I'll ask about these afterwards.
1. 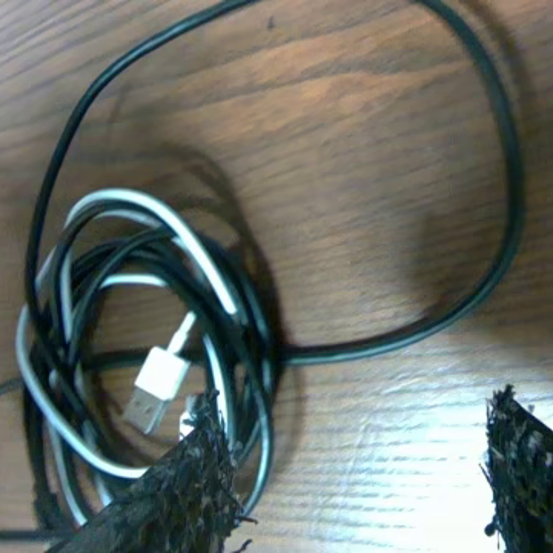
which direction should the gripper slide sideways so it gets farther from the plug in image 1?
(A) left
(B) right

B

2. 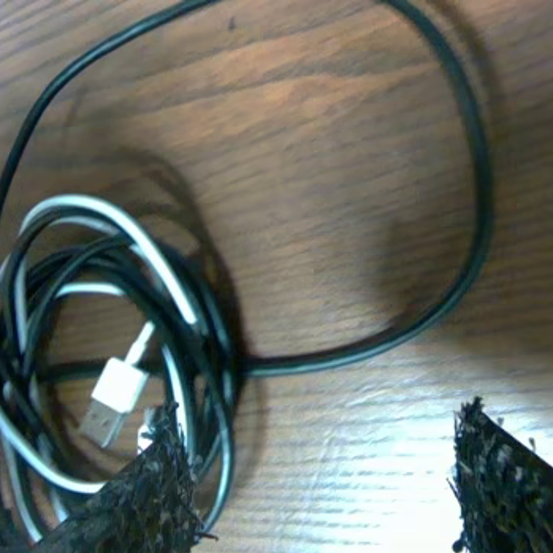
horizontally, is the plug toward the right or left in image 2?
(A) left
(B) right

A

